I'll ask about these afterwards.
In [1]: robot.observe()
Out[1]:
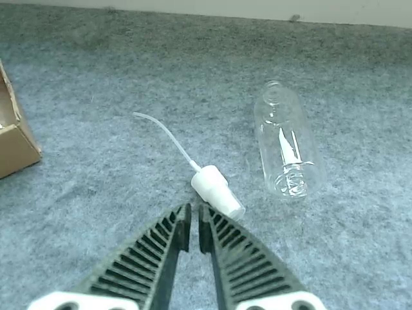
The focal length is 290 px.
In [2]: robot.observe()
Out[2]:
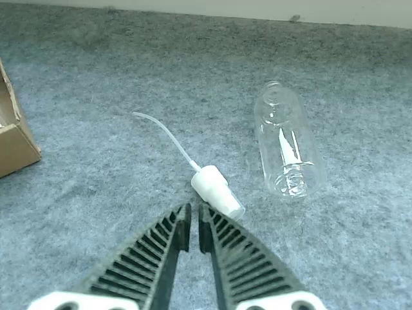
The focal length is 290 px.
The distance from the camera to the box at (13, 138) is 8.6 in.
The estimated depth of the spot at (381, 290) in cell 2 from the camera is 6.9 in.
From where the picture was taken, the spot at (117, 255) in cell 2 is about 3.5 in away.
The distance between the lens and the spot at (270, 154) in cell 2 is 9.6 in.
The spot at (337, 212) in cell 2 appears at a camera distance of 8.2 in.
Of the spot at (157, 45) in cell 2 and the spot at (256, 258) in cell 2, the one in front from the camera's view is the spot at (256, 258) in cell 2.
